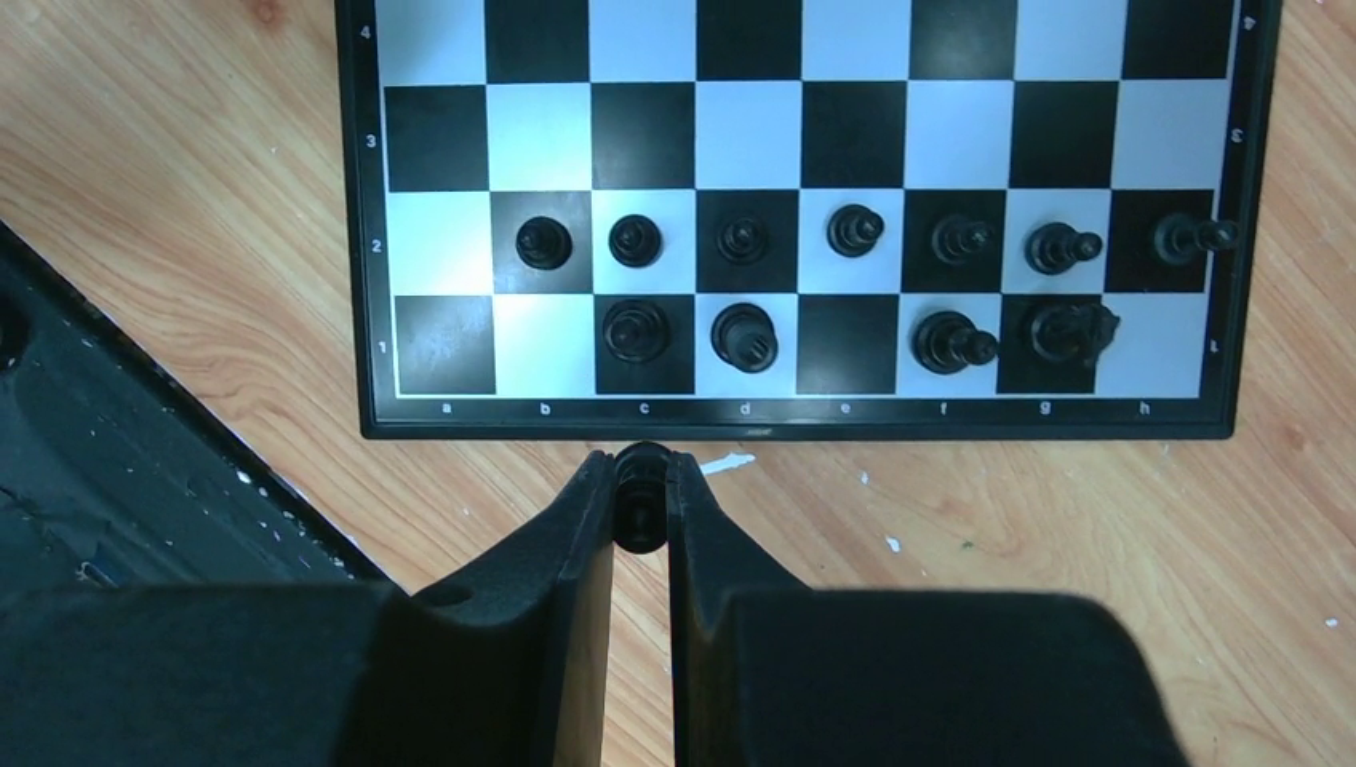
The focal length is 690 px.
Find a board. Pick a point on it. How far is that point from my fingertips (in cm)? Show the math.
Where the fingertips would meet: at (644, 470), depth ≈ 14.9 cm
Board: at (1024, 128), depth ≈ 20.3 cm
Ahead = object depth − fingertip depth = 20.3 − 14.9 = 5.4 cm
Right of the fingertips ≈ 11.1 cm
Down from the fingertips ≈ -9.4 cm
Total distance = √(ahead² + right² + down²) = √(5.4² + 11.1² + (-9.4)²) = 15.5 cm
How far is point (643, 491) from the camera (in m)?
0.141
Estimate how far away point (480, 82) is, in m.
0.204
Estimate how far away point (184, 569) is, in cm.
24.3
